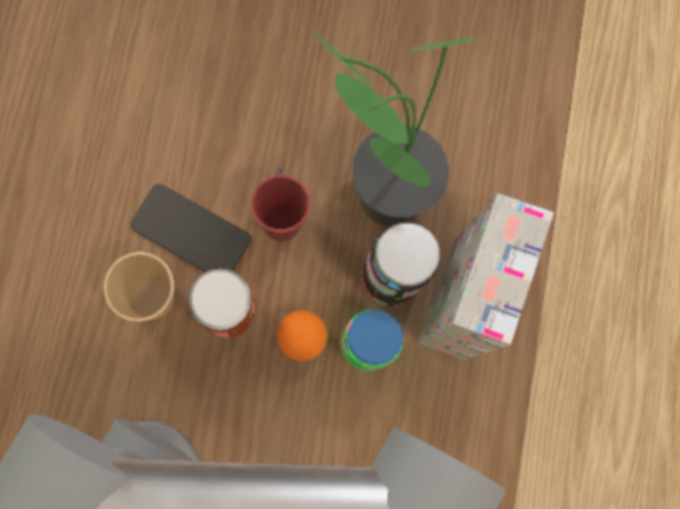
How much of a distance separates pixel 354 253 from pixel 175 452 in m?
0.364

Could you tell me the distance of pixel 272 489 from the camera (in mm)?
556

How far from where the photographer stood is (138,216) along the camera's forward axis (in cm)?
99.1

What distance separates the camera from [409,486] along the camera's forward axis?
56.6 cm

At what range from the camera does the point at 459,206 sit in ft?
3.380

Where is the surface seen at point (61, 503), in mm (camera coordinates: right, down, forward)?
(-201, 180, 508)

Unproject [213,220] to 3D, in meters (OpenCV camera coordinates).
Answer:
(-0.173, -0.047, 0.997)

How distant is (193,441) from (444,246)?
0.426 m

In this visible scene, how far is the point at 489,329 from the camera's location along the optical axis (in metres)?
0.778

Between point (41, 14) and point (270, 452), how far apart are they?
0.710 meters

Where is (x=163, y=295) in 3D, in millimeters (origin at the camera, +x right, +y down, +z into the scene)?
(-238, 55, 974)

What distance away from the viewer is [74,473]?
512mm

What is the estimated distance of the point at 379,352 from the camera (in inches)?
34.74

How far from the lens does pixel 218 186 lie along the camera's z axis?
3.332ft

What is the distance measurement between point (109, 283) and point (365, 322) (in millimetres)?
323

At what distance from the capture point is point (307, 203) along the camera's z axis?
0.921m

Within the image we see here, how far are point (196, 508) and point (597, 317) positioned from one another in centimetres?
146.9
